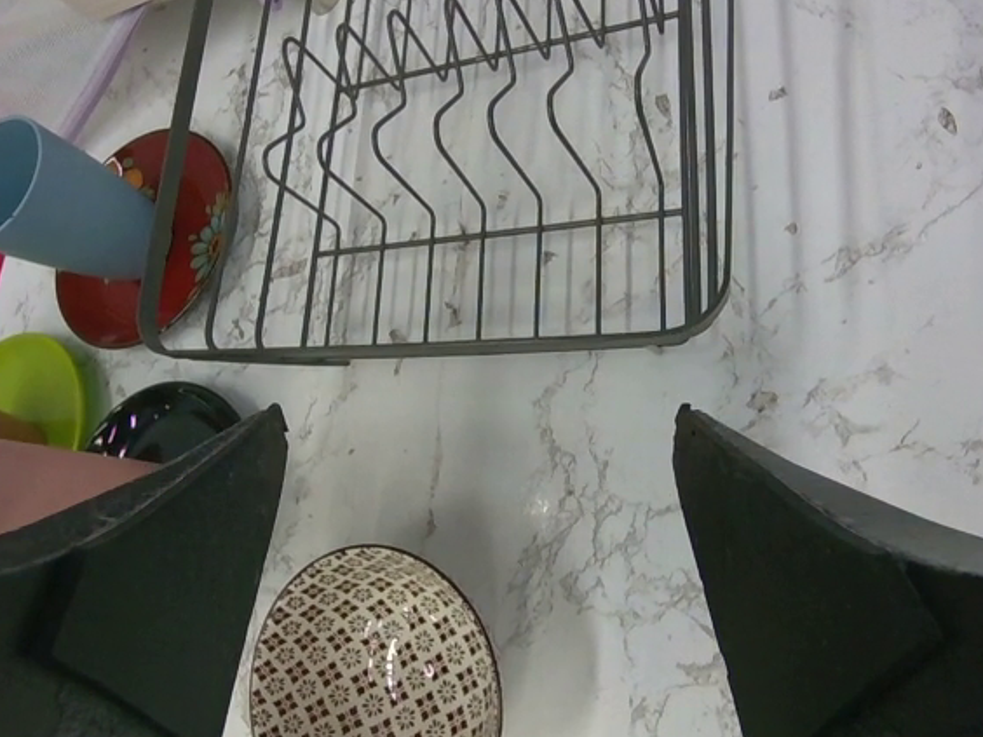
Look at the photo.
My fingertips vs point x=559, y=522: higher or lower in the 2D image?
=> Higher.
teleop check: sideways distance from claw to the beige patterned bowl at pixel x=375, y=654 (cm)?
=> Left 4.2 cm.
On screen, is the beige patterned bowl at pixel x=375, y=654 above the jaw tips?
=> No.
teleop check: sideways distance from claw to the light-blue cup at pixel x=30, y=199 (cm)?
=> Left 23.9 cm.
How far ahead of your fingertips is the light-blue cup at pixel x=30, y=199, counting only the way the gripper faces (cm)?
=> 20.8 cm.
